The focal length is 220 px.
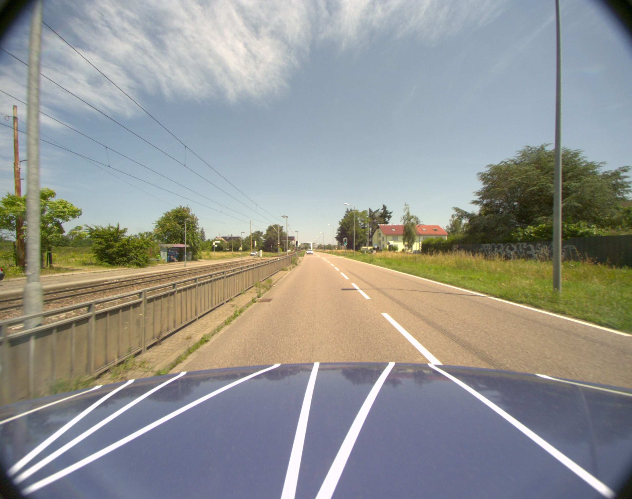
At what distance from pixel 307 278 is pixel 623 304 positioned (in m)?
10.8

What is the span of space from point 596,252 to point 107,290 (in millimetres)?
28141

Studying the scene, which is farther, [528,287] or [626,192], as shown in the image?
[626,192]

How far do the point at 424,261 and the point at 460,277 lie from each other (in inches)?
338

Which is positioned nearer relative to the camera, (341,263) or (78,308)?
(78,308)

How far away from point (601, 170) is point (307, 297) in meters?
30.8

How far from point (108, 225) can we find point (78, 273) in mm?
5754

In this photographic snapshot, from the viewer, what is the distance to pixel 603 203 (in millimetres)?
16684

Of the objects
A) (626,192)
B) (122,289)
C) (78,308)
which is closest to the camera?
(78,308)

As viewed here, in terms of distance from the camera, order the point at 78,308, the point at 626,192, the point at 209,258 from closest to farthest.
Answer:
the point at 78,308 → the point at 626,192 → the point at 209,258

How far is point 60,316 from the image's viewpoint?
5.88m

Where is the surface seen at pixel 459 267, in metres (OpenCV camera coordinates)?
(9.04, 1.01, 14.16)

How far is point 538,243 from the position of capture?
59.6ft

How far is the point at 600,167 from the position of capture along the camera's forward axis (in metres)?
20.3

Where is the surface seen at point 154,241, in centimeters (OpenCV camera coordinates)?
(-2029, -126, 2768)

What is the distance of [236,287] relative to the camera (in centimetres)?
699

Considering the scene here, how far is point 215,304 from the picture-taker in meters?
5.58

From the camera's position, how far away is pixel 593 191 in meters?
16.8

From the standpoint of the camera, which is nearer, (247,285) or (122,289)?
(247,285)

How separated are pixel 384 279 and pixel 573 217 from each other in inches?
805

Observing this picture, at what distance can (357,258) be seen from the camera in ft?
106

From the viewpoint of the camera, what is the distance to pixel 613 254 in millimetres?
13396

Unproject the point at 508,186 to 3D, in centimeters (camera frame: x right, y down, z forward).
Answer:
(1882, -645, 2185)
